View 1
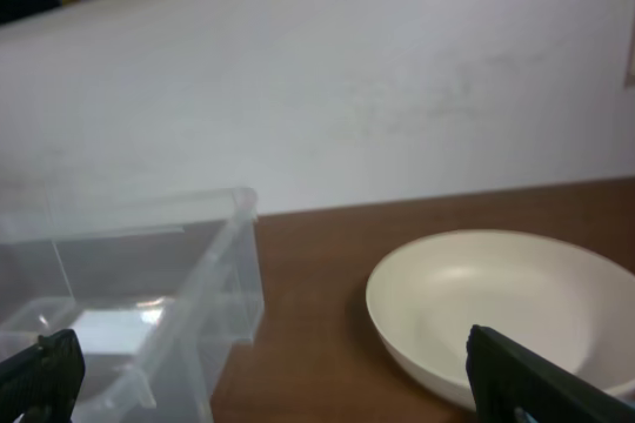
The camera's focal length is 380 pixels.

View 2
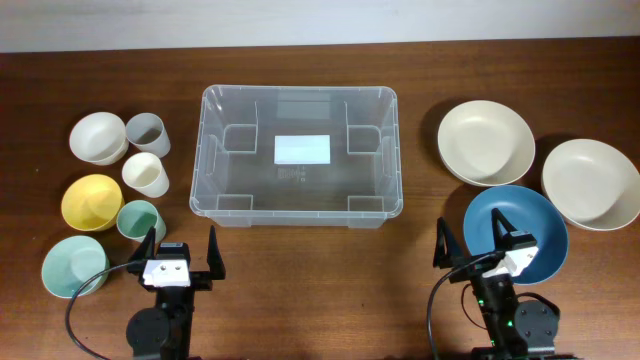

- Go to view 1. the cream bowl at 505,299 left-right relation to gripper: right
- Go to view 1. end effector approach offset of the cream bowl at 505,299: 23 centimeters
